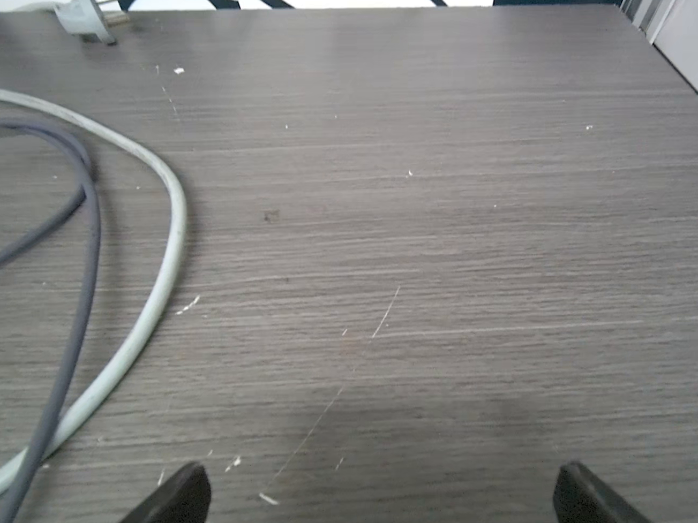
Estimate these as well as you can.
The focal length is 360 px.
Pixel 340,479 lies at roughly 124 millimetres from the camera.
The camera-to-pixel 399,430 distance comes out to 130 millimetres.
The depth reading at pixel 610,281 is 159 millimetres.
